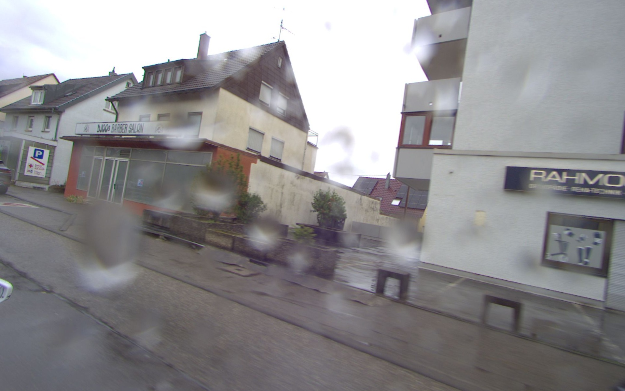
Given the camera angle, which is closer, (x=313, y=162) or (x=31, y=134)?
(x=313, y=162)

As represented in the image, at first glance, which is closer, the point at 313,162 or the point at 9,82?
the point at 313,162

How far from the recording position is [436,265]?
9620mm

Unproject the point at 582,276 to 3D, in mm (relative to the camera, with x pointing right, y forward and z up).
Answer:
(6571, 7869, -1710)

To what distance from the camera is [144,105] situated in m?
19.0

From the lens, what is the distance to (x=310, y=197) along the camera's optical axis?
17777 millimetres

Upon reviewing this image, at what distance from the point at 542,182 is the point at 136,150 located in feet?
52.5

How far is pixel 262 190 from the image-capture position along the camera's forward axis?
568 inches

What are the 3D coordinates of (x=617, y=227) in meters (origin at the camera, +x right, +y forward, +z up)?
(7.21, 7.63, -0.53)

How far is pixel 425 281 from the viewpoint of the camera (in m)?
9.69

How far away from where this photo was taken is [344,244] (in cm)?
1496

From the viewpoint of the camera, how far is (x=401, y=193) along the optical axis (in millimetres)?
45210

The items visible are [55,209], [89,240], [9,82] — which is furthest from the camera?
[9,82]

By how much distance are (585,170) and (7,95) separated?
4759cm

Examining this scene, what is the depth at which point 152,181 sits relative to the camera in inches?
560

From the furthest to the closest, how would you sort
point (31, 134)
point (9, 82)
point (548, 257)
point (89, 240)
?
point (9, 82) → point (31, 134) → point (548, 257) → point (89, 240)

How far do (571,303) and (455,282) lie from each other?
262 cm

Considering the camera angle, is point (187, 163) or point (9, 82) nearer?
point (187, 163)

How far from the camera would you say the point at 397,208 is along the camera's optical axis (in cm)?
4346

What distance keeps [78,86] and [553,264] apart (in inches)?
1392

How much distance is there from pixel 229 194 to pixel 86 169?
13.3 meters

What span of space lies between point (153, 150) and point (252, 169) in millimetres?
4728

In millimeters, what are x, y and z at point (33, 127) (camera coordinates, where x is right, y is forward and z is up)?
(-23154, 26515, 6063)
